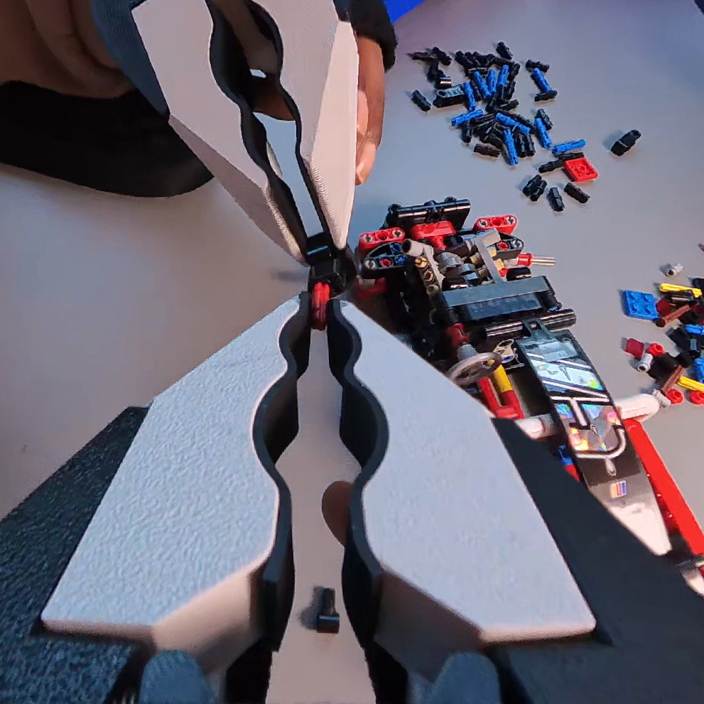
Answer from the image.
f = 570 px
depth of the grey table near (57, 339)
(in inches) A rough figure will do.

10 in

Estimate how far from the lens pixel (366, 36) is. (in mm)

195 mm

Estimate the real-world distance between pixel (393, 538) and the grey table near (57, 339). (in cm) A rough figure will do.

23 cm

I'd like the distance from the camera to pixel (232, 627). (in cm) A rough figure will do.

7 cm

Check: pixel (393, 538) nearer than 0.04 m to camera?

no

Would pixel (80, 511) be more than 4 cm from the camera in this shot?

yes

